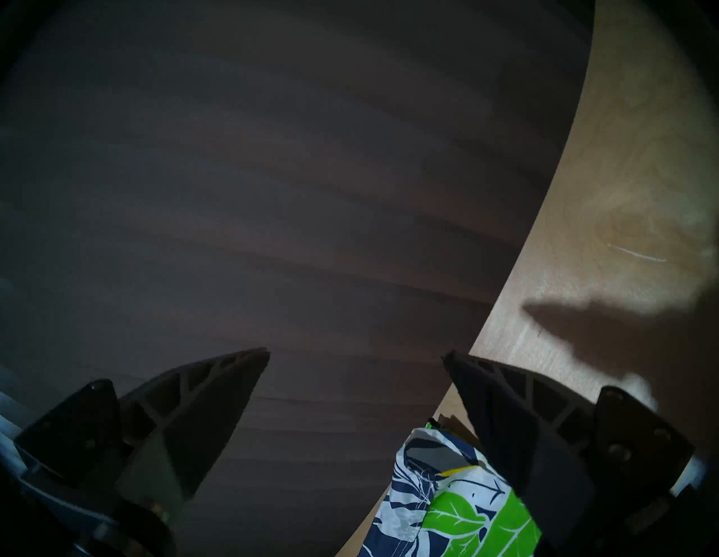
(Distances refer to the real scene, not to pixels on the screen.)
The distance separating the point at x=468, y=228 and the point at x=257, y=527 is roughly 1610 millimetres.
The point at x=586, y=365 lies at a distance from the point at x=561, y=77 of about 948 millimetres.
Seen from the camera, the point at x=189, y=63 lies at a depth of 469 millimetres.
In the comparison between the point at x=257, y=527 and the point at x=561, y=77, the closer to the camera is the point at x=561, y=77.
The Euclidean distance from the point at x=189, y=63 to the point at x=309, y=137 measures 297 millimetres.
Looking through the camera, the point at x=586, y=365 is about 140 millimetres away.
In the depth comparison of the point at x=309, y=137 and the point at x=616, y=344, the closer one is the point at x=616, y=344.
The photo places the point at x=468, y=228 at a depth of 793 millimetres.
